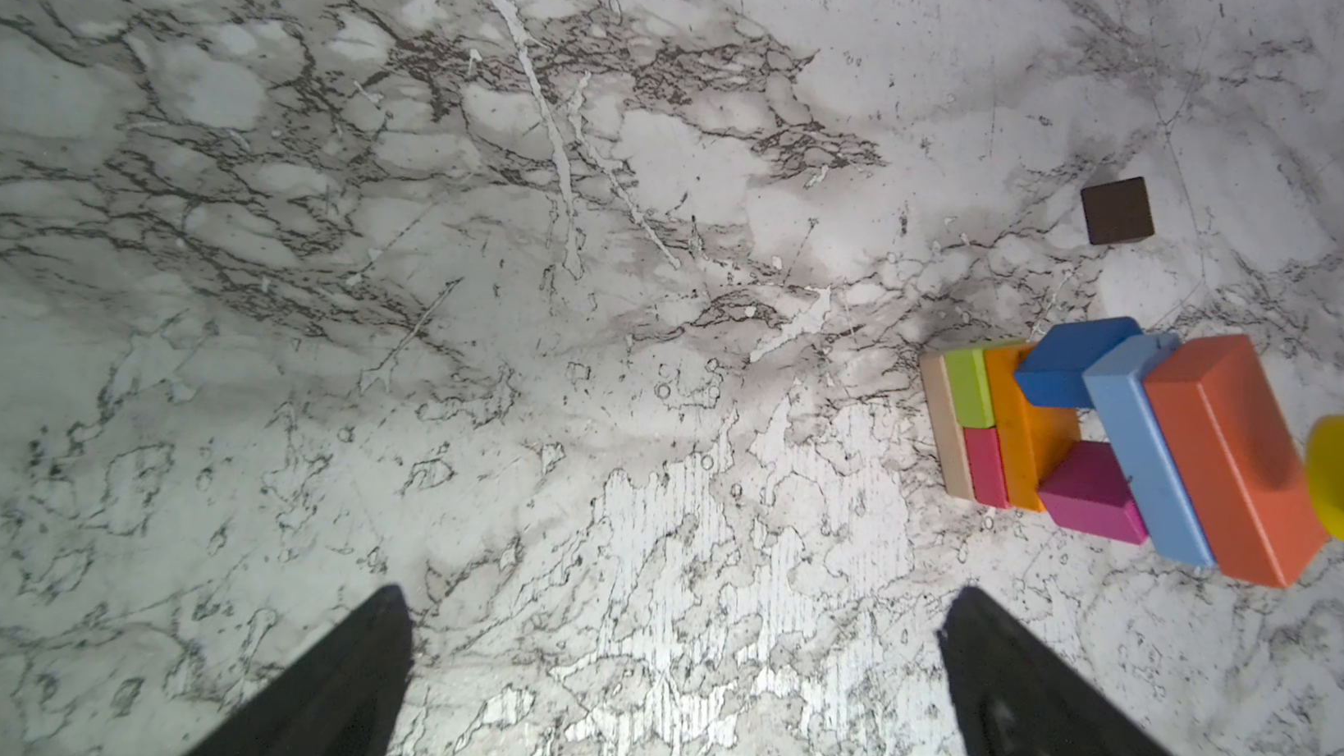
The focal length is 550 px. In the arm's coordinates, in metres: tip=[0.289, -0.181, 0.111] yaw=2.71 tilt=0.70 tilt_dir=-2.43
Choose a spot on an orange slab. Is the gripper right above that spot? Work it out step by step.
Orange slab: pixel (1229, 457)
Spot straight below the gripper: (571, 507)
Gap right in the picture ~ 0.162 m
Gap up in the picture ~ 0.019 m
Picture right, in the arm's axes = (cos(yaw), sin(yaw)) = (cos(2.71), sin(2.71)) = (-0.908, 0.418)
Picture up, in the arm's axes = (-sin(yaw), cos(yaw)) = (-0.418, -0.908)
Move = gap right * picture right + gap up * picture up = 0.162 * (-0.908, 0.418) + 0.019 * (-0.418, -0.908) = (-0.155, 0.050) m
Goal = tip + move = (0.289, -0.181) + (-0.155, 0.050) = (0.134, -0.131) m
Length of the move = sqrt((-0.155)**2 + 0.050**2) = 0.163 m
Lined up (within 0.02 m)? 0.163 >= 0.02, so no
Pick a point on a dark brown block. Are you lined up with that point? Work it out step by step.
Dark brown block: pixel (1114, 211)
Spot straight below the gripper: (571, 507)
Gap right in the picture ~ 0.280 m
Gap up in the picture ~ 0.126 m
Picture right, in the arm's axes = (cos(yaw), sin(yaw)) = (cos(2.71), sin(2.71)) = (-0.908, 0.418)
Picture up, in the arm's axes = (-sin(yaw), cos(yaw)) = (-0.418, -0.908)
Move = gap right * picture right + gap up * picture up = 0.280 * (-0.908, 0.418) + 0.126 * (-0.418, -0.908) = (-0.307, 0.003) m
Goal = tip + move = (0.289, -0.181) + (-0.307, 0.003) = (-0.018, -0.178) m
Length of the move = sqrt((-0.307)**2 + 0.003**2) = 0.307 m
Lined up (within 0.02 m)? 0.307 >= 0.02, so no
